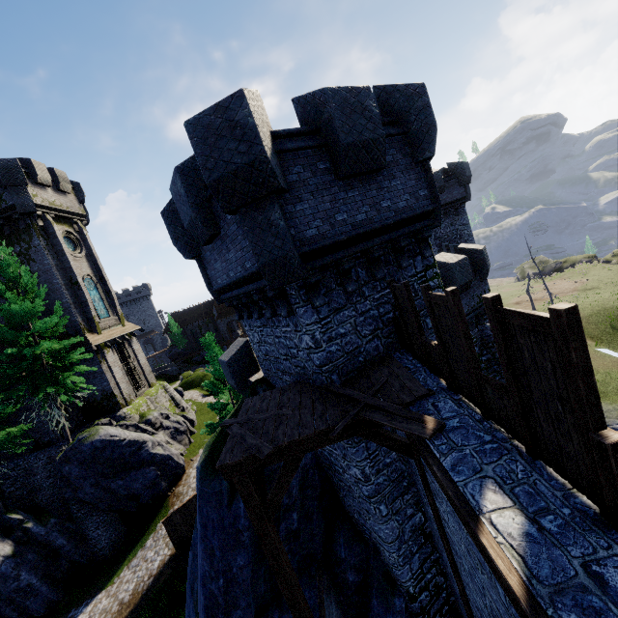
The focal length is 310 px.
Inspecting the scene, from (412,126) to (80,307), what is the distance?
27.1 meters

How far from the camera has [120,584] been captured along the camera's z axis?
702 inches

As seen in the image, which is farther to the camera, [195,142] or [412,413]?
[195,142]

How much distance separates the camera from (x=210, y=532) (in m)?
8.05

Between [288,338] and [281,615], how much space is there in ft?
23.0

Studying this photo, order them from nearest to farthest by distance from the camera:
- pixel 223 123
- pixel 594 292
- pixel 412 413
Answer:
pixel 412 413 → pixel 223 123 → pixel 594 292

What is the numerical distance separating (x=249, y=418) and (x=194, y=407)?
3139 centimetres

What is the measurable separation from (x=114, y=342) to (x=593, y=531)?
101 feet

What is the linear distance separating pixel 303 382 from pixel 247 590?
5152 mm

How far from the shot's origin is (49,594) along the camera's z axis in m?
18.6

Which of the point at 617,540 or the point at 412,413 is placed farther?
the point at 412,413

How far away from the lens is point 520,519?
3039 mm

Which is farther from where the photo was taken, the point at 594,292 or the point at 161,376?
the point at 161,376

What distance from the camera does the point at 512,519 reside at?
10.1ft

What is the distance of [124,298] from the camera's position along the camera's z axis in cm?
7494

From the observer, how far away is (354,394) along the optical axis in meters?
6.36

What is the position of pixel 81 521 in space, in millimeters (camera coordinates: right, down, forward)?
(-15524, 14535, 21094)

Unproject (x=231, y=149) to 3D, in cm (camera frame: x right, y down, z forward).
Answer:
(-146, -300, 581)

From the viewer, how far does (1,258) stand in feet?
58.2

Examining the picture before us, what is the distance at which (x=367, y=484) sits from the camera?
7770 mm

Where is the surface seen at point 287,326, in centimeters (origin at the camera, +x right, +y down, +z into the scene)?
(-57, 47, 806)

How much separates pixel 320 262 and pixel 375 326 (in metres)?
2.43

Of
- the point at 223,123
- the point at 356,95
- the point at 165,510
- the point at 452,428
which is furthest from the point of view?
the point at 165,510
